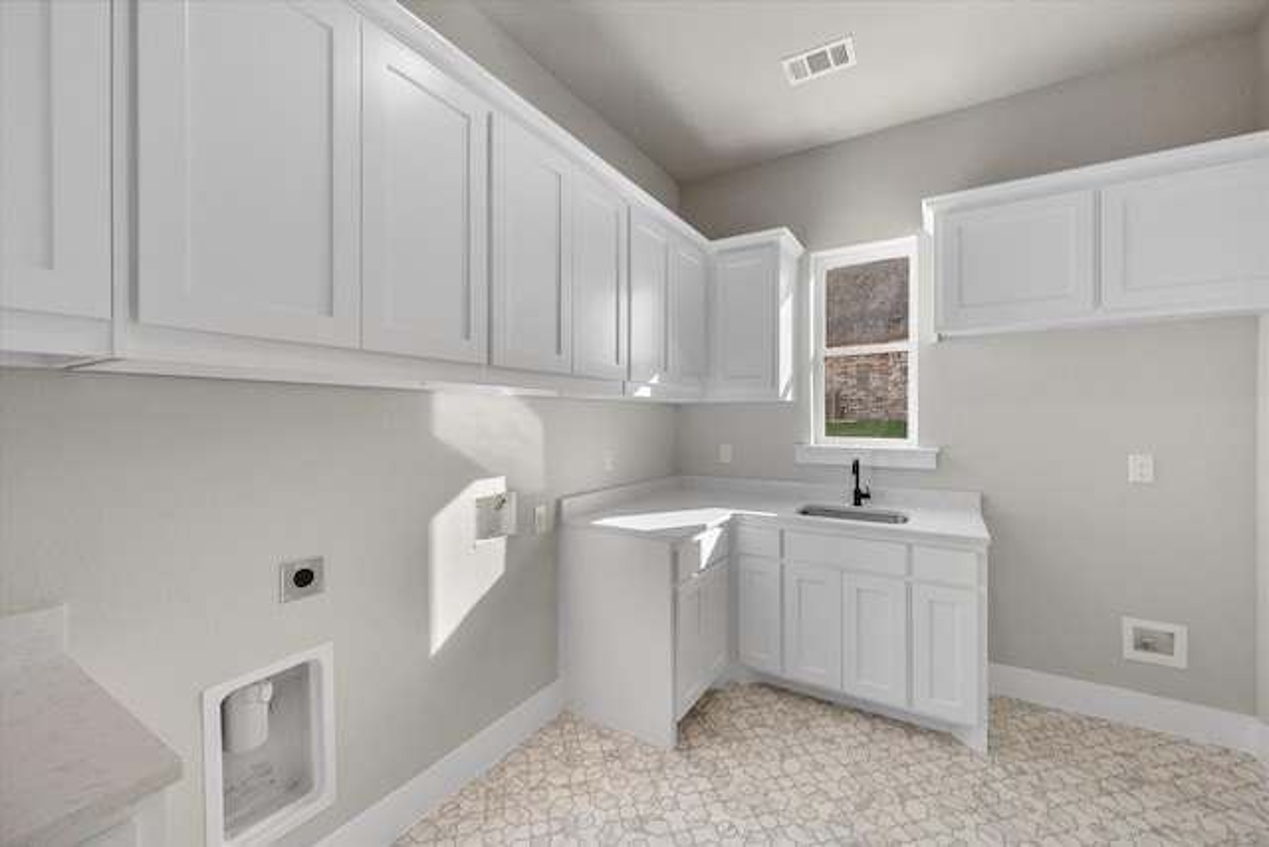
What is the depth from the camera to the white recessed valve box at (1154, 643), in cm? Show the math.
Edges: (1122, 637), (1187, 648)
Real span parallel to the image plane ≈ 28.8 cm
Apparent span = √((1187 - 1122)² + (648 - 637)²) = 66 px
Focal length ≈ 530 px
Distance from the camera = focal length × real span / apparent span = 530 × 28.8 / 66 = 231.3 cm
